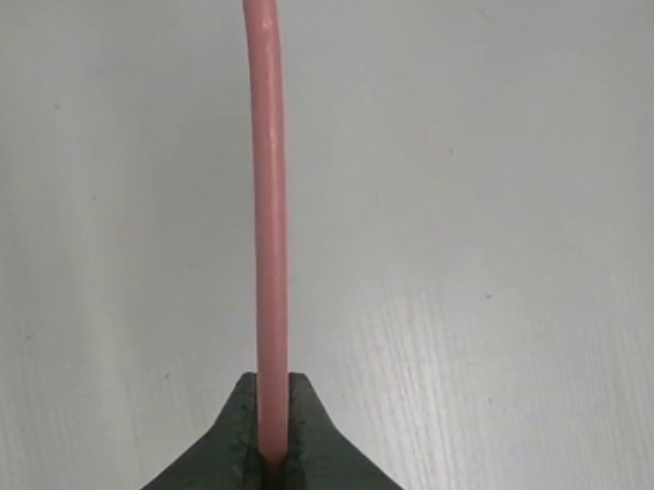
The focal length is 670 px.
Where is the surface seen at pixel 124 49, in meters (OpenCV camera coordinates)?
(-0.100, -0.097, 0.332)

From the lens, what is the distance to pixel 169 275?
0.325m

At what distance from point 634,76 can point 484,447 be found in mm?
215

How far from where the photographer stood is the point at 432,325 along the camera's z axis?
0.347 metres

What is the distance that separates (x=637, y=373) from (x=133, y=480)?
26.9 cm

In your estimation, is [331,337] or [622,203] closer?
[331,337]

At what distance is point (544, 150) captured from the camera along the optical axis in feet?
1.203

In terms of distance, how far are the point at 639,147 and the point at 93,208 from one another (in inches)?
11.36

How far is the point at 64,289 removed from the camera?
0.315m

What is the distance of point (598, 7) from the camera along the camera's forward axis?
38.0cm

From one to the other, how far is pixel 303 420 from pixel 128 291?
232 millimetres

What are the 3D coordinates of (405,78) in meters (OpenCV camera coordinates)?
(0.039, -0.086, 0.357)

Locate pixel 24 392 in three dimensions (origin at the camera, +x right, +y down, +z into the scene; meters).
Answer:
(-0.145, 0.070, 0.307)

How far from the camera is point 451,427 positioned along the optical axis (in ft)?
1.129

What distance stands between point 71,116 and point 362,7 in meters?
0.157

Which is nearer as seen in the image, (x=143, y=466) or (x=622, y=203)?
(x=143, y=466)

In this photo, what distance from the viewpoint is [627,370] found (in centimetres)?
36.4

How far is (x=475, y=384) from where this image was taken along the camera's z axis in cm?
34.8

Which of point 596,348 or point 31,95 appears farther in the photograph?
point 596,348

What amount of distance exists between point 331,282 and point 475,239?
80 mm

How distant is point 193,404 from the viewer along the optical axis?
0.321 m
